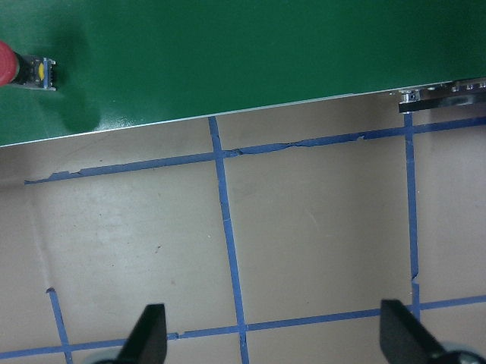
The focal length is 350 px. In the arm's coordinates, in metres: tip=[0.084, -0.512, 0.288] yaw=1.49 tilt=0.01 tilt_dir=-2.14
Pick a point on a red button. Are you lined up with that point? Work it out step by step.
Red button: pixel (9, 61)
Where the gripper would land: (255, 201)
Gap right in the picture ≈ -0.207 m
Gap up in the picture ≈ 0.148 m
Picture right, in the arm's axes = (cos(yaw), sin(yaw)) = (cos(1.49), sin(1.49)) = (0.081, 0.997)
Picture up, in the arm's axes = (-sin(yaw), cos(yaw)) = (-0.997, 0.081)
Move = gap right × picture right + gap up × picture up = -0.207 × (0.081, 0.997) + 0.148 × (-0.997, 0.081) = (-0.164, -0.194) m
Goal = tip + move = (0.084, -0.512) + (-0.164, -0.194) = (-0.080, -0.706) m
Length of the move = √((-0.164)² + (-0.194)²) = 0.254 m
Lined up (within 0.02 m)? 0.254 ≥ 0.02, so no
